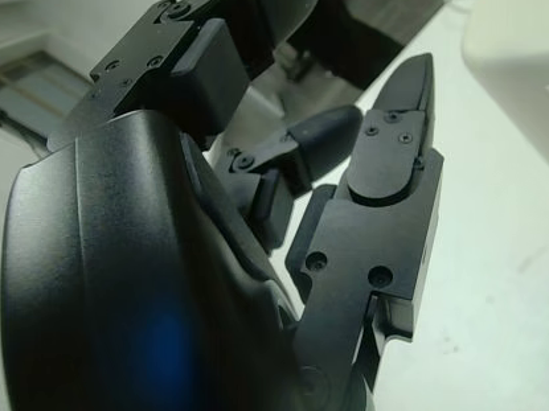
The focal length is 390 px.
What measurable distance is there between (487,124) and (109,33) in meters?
4.18

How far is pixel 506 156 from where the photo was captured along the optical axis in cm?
29.1

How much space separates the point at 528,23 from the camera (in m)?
0.12

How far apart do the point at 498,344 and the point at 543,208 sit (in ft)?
0.31

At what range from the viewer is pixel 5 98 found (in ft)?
10.82

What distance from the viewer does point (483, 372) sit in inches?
8.59

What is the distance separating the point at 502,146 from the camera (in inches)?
11.79

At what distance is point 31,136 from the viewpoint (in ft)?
7.64

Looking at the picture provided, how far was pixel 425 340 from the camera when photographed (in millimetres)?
260

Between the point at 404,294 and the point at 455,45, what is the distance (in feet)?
1.52

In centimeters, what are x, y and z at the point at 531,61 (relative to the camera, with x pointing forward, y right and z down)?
(11.1, 7.5, -4.2)

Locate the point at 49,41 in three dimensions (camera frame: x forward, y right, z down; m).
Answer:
(3.900, -2.103, -1.539)

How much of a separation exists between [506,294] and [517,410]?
6.7 cm

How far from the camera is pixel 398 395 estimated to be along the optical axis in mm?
253

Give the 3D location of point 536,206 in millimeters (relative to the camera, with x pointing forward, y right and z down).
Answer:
(247, 174, 1)

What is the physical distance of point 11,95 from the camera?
3337mm
